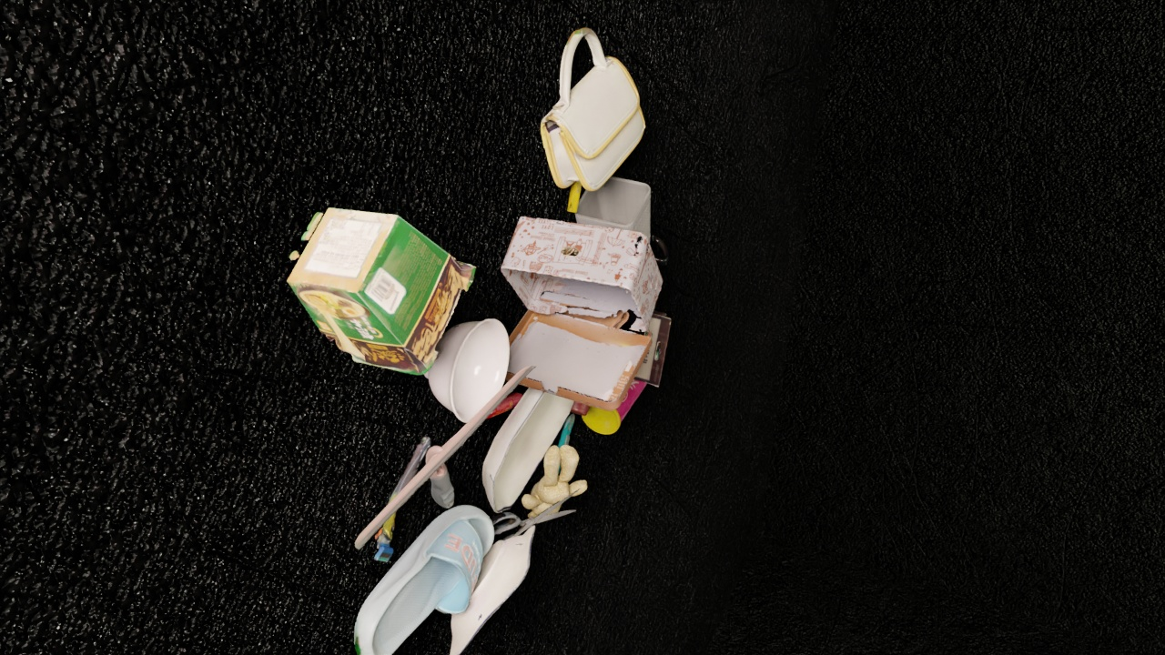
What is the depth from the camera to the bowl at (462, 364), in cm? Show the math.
Edge pixels: (435, 397), (505, 328)
Physical span across the line of sight ≈ 11.0 cm
Span in pixels = √((505 − 435)² + (397 − 328)²) = 98 px
Focal length ≈ 840 px
Distance = focal length × physical span / span in pixels = 840 × 11.0 / 98 = 94.3 cm
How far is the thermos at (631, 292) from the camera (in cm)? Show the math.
Edge pixels: (631, 230), (631, 332)
Physical span across the line of sight ≈ 15.5 cm
Span in pixels = 332 − 230 = 102 px
Distance = focal length × physical span / span in pixels = 840 × 15.5 / 102 = 127.6 cm
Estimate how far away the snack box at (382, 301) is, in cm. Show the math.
Edge pixels: (293, 252), (444, 332)
Physical span across the line of sight ≈ 14.8 cm
Span in pixels = √((444 − 293)² + (332 − 252)²) = 171 px
Distance = focal length × physical span / span in pixels = 840 × 14.8 / 171 = 72.7 cm
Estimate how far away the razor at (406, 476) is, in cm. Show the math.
Edge pixels: (422, 438), (380, 562)
Physical span across the line of sight ≈ 14.4 cm
Span in pixels = √((422 − 380)² + (562 − 438)²) = 131 px
Distance = focal length × physical span / span in pixels = 840 × 14.4 / 131 = 92.3 cm
